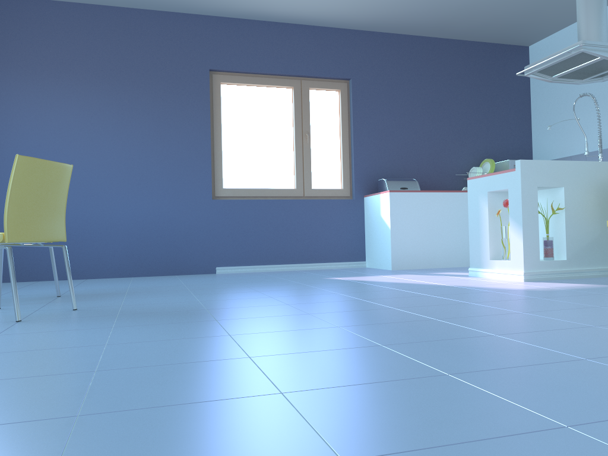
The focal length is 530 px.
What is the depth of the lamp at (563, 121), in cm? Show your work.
Opposite edges: (547, 128), (575, 118)
Physical size ≈ 31.4 cm
Apparent size = √((575 - 547)² + (128 - 118)²) = 30 px
Distance = focal length × physical size / apparent size = 530 × 31.4 / 30 = 554.7 cm
